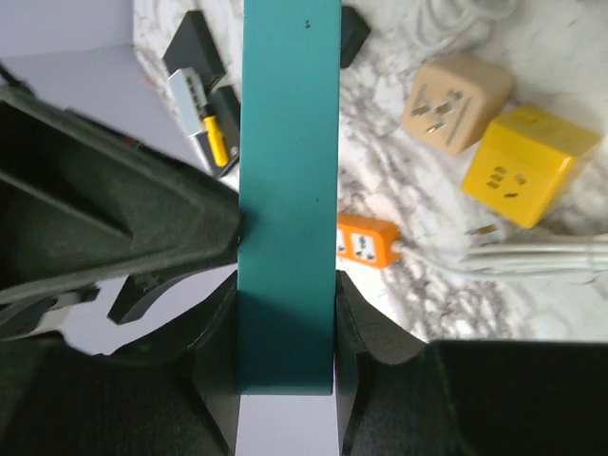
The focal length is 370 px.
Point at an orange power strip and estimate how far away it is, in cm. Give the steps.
Location: (364, 237)
Edges: (364, 263), (372, 219)
Size in the image = √((372 − 364)² + (263 − 219)²) = 45 px
Real size ≈ 5.4 cm
Depth = focal length × real size / size in the image = 370 × 5.4 / 45 = 44.4 cm
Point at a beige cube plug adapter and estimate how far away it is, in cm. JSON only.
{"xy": [461, 90], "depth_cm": 25.9}
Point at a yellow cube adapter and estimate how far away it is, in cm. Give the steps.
Location: (533, 152)
Edges: (501, 214), (553, 116)
Size in the image = √((553 − 501)² + (214 − 116)²) = 111 px
Real size ≈ 7.8 cm
Depth = focal length × real size / size in the image = 370 × 7.8 / 111 = 26.0 cm
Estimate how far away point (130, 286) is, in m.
0.200
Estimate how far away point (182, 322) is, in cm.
9.2
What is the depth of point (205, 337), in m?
0.082
